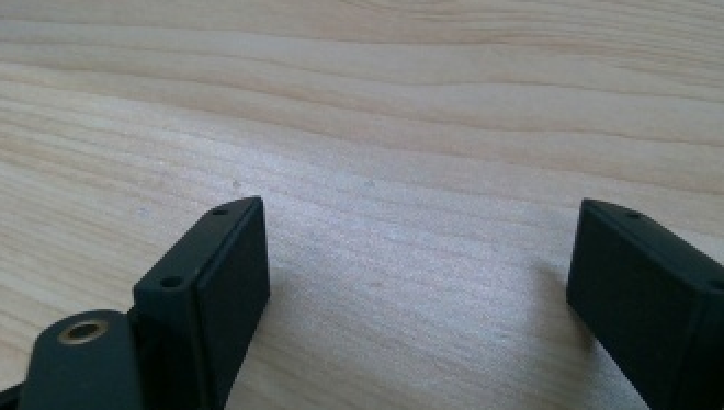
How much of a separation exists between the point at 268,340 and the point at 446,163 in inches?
2.36

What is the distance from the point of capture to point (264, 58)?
140mm

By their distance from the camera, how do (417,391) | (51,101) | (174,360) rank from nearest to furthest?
(174,360) < (417,391) < (51,101)

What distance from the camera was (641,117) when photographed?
0.126 meters

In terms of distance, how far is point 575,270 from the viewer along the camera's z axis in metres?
0.093

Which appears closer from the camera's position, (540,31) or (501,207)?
(501,207)

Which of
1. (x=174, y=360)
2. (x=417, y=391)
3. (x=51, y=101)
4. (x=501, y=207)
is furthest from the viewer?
(x=51, y=101)

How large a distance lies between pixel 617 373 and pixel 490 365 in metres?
0.025

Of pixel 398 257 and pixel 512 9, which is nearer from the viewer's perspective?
pixel 398 257

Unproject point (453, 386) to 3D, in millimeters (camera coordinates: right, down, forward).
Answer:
(18, 36, 93)

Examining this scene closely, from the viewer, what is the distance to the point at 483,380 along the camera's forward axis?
9.3 centimetres

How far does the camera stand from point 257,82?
0.136 m

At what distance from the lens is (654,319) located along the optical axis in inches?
2.62

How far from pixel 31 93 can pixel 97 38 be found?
0.082 feet

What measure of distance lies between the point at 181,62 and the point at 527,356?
12.1cm

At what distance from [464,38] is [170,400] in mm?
123

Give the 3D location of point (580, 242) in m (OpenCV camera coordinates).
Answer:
(0.040, 0.007, 0.086)

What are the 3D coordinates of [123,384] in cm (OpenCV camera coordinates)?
(-2.6, 1.9, 5.2)

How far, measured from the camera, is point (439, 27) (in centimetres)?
14.5

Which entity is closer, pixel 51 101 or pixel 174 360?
pixel 174 360

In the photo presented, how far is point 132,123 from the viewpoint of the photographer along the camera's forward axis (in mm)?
130

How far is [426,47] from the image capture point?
0.463 ft

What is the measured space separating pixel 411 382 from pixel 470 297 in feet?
0.073
